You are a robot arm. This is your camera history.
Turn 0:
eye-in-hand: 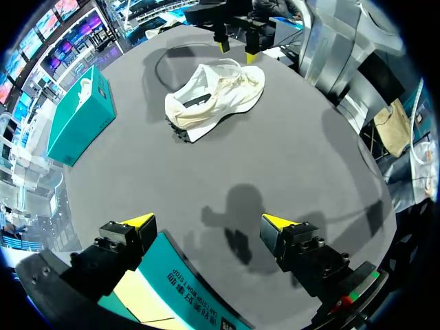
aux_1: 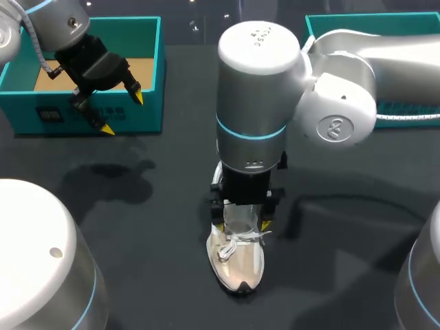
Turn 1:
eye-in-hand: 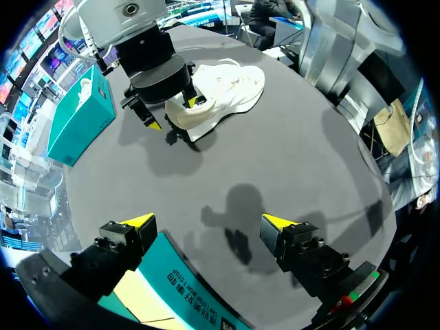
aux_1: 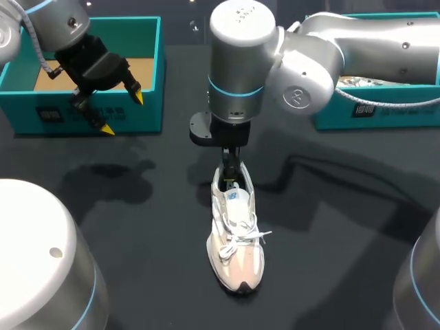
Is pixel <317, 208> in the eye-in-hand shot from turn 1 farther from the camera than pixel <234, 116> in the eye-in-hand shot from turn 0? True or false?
False
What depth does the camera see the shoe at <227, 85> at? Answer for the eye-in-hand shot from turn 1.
26.7 cm
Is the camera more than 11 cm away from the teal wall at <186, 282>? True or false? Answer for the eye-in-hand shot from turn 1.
True
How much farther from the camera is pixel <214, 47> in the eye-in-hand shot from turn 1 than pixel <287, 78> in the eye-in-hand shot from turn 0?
8.9 cm
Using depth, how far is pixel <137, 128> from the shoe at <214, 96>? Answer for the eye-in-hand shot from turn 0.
25.1 cm
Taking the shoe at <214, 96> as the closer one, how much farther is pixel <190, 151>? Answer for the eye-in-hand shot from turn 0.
6.7 cm
